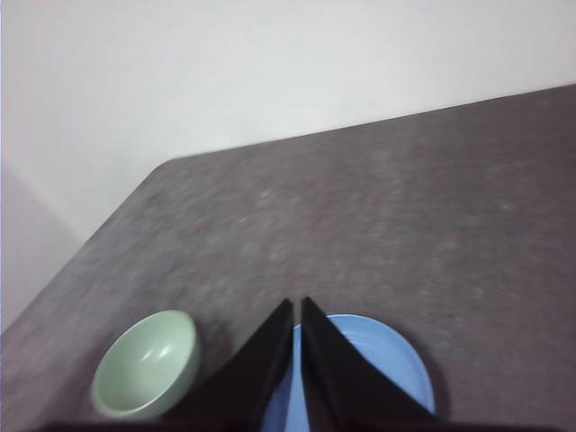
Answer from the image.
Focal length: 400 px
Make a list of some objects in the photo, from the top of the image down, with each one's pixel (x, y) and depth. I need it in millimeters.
1. blue plate: [383, 347], 424 mm
2. light green cup: [154, 364], 541 mm

